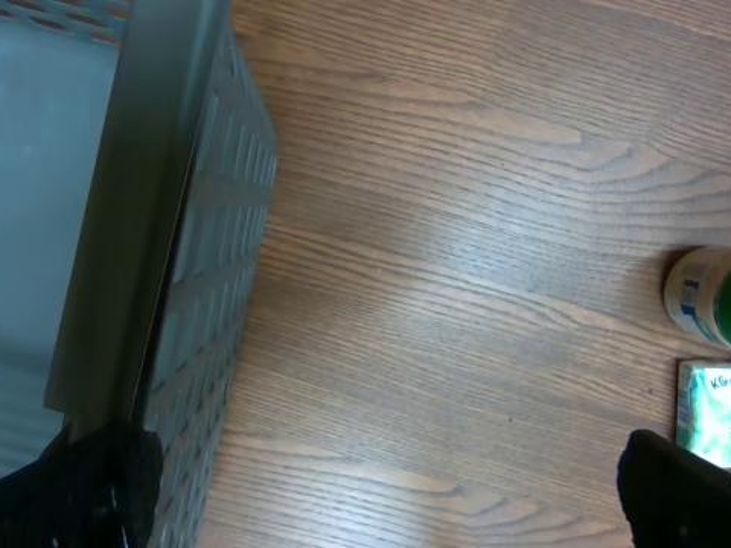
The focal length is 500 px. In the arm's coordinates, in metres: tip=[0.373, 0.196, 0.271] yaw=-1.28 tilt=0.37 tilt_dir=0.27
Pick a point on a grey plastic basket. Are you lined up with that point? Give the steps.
Grey plastic basket: pixel (8, 318)
Spot straight below the gripper: (380, 287)
Error right in the image: about -0.275 m
Error up in the image: about -0.024 m
Image right, in the arm's axes = (cos(yaw), sin(yaw)) = (cos(-1.28), sin(-1.28)) = (0.287, -0.958)
Image up, in the arm's axes = (-sin(yaw), cos(yaw)) = (0.958, 0.287)
Move = error right * image right + error up * image up = -0.275 * (0.287, -0.958) + (-0.024) * (0.958, 0.287) = (-0.102, 0.257) m
New position = tip + move = (0.373, 0.196) + (-0.102, 0.257) = (0.271, 0.453) m
Length of the move = sqrt((-0.102)^2 + 0.257^2) = 0.277 m
Lined up (within 0.02 m)? 0.277 >= 0.02, so no
